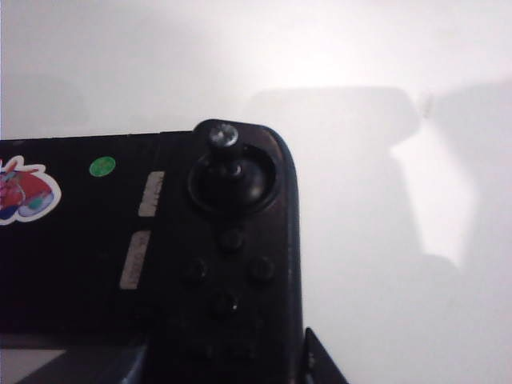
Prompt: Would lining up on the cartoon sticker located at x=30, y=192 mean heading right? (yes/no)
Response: no

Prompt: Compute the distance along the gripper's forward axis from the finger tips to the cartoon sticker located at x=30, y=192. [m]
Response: Along where the gripper points, the separation between its tips and the cartoon sticker located at x=30, y=192 is 0.052 metres.

